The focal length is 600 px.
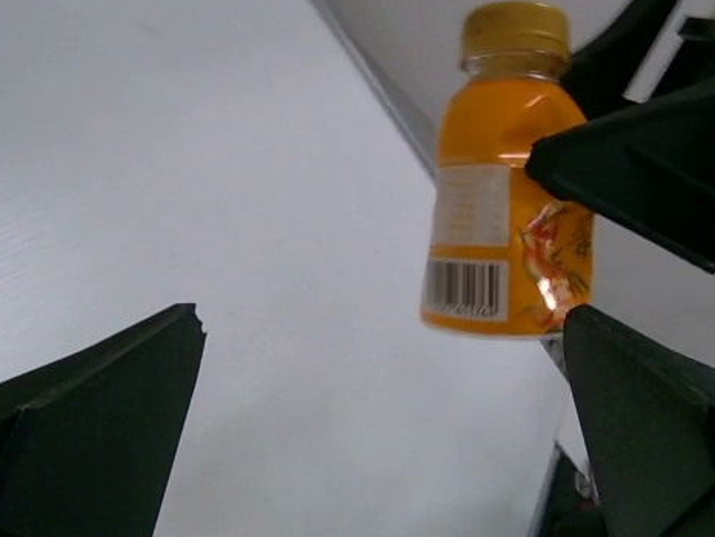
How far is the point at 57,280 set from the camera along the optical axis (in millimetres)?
370

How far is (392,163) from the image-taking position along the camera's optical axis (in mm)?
692

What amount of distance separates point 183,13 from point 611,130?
0.472 meters

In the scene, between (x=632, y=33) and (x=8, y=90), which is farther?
(x=8, y=90)

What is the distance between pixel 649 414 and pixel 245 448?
0.350 m

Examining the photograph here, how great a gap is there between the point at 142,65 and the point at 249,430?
0.297 meters

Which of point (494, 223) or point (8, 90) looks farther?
point (8, 90)

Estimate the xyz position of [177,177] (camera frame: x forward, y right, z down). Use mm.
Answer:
(466, -136, -69)

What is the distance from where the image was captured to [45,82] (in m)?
0.420

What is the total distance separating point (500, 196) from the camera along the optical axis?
19.4cm

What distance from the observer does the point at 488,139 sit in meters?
0.197

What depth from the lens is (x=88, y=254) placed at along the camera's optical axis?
0.391m

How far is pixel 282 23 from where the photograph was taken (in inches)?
25.66

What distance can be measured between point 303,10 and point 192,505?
1.804 ft

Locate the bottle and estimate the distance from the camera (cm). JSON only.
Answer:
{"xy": [505, 180], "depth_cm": 19.4}

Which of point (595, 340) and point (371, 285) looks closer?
point (595, 340)

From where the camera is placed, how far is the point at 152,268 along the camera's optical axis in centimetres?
41.9

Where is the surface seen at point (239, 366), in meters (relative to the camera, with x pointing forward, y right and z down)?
(0.433, -0.082, 0.069)
